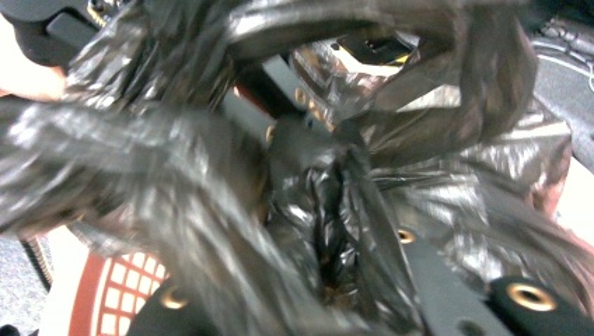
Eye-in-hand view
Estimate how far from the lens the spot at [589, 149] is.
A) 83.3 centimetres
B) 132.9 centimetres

B) 132.9 centimetres

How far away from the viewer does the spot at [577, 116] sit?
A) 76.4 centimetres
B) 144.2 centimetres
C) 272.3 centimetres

B) 144.2 centimetres

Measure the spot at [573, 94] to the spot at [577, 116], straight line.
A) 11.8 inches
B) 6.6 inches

B) 6.6 inches

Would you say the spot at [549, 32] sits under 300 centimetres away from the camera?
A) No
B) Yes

B) Yes

